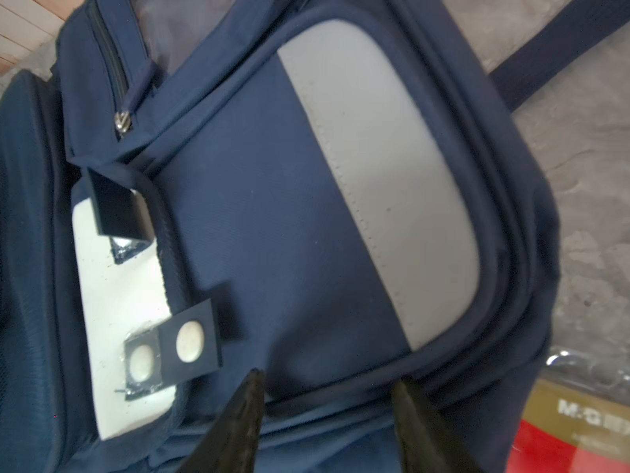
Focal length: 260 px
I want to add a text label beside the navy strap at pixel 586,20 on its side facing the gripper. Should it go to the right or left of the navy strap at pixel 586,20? left
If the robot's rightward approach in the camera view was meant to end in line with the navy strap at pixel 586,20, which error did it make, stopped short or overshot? stopped short
